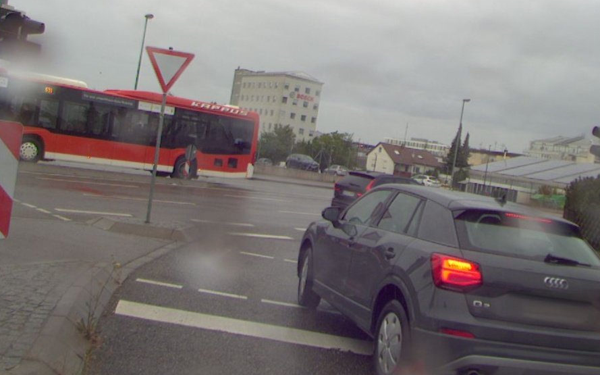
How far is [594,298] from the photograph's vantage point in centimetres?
447

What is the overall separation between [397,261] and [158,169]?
22029 millimetres

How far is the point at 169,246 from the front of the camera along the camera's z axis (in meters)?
10.4

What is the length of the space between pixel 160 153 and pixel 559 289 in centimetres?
2296

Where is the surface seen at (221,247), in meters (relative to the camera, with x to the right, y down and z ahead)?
(-1.29, 0.95, 11.26)

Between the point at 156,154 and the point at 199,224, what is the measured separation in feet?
41.2

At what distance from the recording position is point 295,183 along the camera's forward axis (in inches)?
1654

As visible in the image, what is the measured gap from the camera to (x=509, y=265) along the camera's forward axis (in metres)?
4.43

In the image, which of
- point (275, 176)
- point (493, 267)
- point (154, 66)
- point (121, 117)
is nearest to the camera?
point (493, 267)

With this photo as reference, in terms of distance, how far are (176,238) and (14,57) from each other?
3.88 m

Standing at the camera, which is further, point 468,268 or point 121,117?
point 121,117

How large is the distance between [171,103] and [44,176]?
2220cm

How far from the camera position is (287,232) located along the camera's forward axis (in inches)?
618

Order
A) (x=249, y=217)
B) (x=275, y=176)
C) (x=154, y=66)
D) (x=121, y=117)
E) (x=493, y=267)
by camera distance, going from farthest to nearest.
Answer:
(x=275, y=176) → (x=121, y=117) → (x=249, y=217) → (x=154, y=66) → (x=493, y=267)

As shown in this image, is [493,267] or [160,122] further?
[160,122]

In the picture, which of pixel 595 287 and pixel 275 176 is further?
pixel 275 176

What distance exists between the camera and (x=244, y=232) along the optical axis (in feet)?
46.1

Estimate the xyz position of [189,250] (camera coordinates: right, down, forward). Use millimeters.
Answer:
(-1645, 901, 10183)

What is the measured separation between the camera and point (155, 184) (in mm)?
23210

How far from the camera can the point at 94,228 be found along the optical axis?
11.1 m

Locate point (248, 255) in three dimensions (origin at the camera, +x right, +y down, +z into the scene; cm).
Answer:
(-80, 103, 1064)

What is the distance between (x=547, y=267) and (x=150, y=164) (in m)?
22.7

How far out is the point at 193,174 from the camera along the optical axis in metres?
27.1
